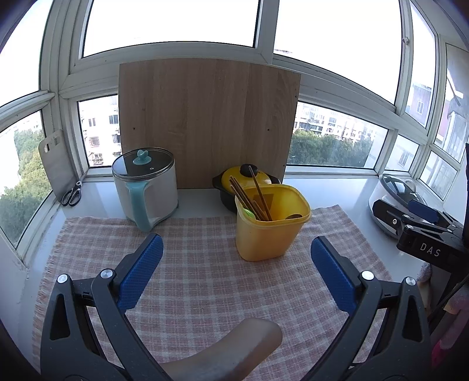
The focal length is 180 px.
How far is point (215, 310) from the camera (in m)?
0.280
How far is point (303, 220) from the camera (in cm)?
31.8
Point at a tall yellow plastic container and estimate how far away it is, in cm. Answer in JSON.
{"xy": [259, 240], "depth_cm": 32.8}
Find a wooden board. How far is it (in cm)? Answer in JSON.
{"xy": [220, 114], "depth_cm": 49.8}
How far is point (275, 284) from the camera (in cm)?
34.0
